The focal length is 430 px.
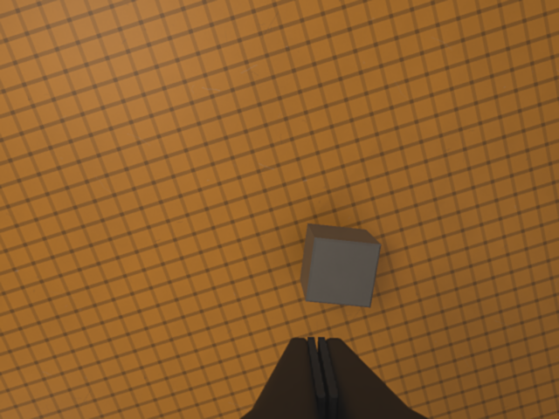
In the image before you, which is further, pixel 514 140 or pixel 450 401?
pixel 450 401

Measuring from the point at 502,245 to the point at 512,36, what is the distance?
106mm

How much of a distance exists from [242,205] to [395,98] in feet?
0.304

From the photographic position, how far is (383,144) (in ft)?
0.706

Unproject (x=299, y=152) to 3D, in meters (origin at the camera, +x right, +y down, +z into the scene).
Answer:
(0.010, -0.029, 0.214)

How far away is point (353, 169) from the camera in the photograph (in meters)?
0.217

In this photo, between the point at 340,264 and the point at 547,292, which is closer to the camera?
the point at 340,264

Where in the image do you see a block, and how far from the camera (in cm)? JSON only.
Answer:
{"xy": [339, 265], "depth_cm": 19.4}

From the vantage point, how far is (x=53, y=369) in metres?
0.230

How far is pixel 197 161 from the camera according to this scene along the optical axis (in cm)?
21.3

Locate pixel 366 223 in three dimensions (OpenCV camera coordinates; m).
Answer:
(0.045, 0.007, 0.223)

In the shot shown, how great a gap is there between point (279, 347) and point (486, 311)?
0.380 feet

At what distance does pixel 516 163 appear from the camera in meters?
0.220

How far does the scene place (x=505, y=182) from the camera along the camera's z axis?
0.222 m

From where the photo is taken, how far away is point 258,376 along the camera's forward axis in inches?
9.32

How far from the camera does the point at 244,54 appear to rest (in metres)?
0.204

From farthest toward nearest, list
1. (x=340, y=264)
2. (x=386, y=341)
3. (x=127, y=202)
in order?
(x=386, y=341), (x=127, y=202), (x=340, y=264)

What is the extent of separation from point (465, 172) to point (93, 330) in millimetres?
211
